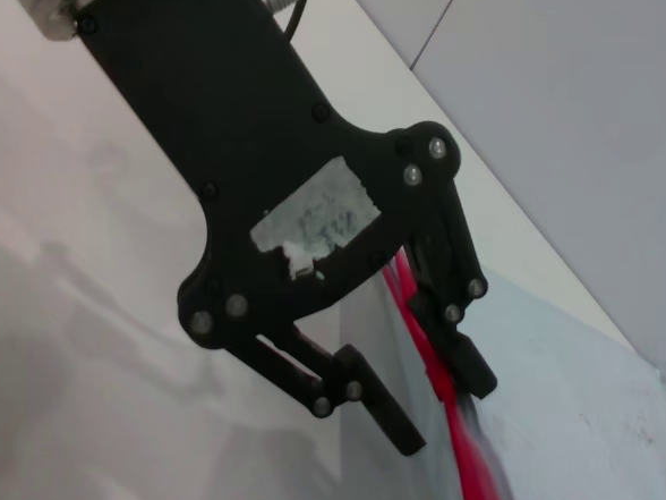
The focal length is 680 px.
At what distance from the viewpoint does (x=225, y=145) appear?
5.65 inches

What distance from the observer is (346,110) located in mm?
504

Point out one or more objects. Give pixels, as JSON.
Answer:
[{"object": "zipper", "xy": [470, 465]}]

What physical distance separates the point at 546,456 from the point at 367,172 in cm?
25.1

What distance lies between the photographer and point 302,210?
0.495 ft

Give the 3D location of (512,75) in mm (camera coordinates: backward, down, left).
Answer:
(-504, -128, -131)

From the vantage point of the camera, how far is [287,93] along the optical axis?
0.467 feet

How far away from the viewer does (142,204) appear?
1.158 ft

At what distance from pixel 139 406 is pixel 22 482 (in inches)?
2.00

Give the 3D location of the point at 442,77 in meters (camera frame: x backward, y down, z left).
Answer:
(-0.568, -0.142, -0.090)

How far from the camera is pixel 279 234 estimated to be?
152 mm

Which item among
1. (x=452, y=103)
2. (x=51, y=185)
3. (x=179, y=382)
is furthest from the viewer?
(x=452, y=103)

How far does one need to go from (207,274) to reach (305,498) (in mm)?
157

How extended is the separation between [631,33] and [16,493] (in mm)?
406

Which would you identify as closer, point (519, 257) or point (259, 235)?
point (259, 235)

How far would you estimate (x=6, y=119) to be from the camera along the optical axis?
35.4 cm

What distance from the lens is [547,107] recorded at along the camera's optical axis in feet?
1.58

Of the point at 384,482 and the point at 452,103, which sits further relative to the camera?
the point at 452,103
